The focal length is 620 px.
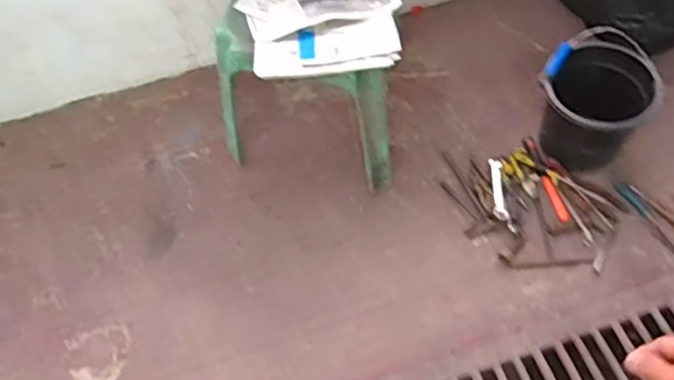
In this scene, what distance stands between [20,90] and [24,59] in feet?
0.336

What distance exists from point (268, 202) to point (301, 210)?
9.5 cm

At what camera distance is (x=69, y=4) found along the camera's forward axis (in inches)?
65.29

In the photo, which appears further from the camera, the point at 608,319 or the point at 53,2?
the point at 53,2

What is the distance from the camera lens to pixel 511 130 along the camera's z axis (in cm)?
172.2

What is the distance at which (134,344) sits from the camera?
4.777 feet

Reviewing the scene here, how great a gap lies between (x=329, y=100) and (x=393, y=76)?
0.672ft

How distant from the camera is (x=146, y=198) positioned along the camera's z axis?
1.679m

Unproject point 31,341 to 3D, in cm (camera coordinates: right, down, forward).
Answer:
(-72.4, 35.7, 147.8)

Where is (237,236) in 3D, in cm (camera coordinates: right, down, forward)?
(-25.5, 12.0, 160.3)

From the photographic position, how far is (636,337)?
140.3 cm

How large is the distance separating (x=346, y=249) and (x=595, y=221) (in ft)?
2.024

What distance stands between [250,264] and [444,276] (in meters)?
0.473

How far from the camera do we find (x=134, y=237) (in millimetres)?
1609

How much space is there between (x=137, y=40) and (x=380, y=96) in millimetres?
801

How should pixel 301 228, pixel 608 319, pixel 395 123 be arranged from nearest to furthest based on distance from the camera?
pixel 608 319 → pixel 301 228 → pixel 395 123

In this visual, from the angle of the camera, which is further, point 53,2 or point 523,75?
point 523,75

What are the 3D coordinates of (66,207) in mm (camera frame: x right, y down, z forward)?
(-725, 46, 1670)

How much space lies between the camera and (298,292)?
148.6cm

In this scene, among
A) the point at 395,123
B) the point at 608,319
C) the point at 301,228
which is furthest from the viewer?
the point at 395,123

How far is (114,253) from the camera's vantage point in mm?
1584

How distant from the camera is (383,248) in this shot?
4.970 feet
